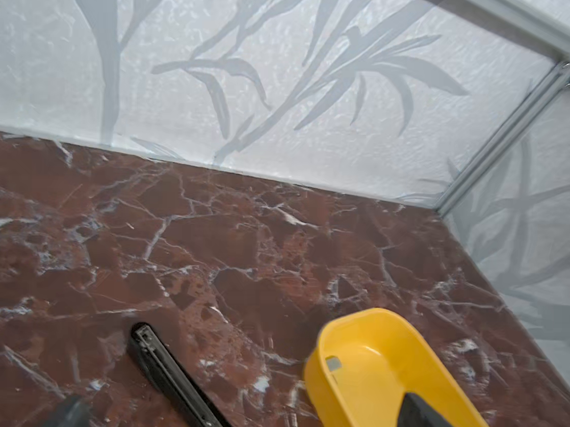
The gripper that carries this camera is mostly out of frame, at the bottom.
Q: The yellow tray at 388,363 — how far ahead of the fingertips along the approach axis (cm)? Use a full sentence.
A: To be level with the yellow tray at 388,363, the gripper must still advance 26.6 centimeters.
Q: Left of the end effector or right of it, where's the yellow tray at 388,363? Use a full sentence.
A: With respect to the fingers, the yellow tray at 388,363 is located on the right.
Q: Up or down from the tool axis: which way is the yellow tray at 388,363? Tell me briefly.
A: It's down in the gripper's frame.
